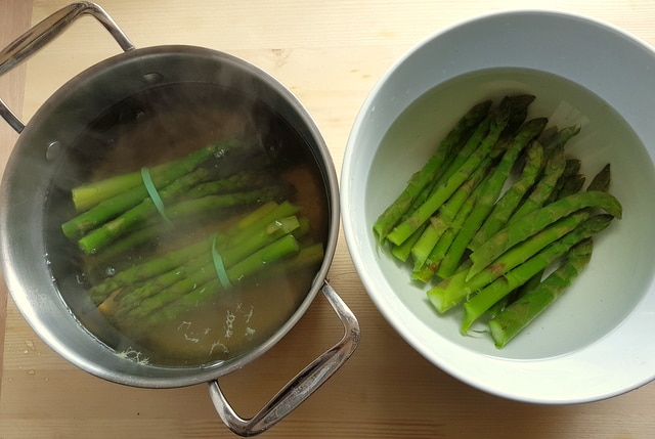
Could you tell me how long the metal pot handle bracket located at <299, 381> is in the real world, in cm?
Around 11.0 cm

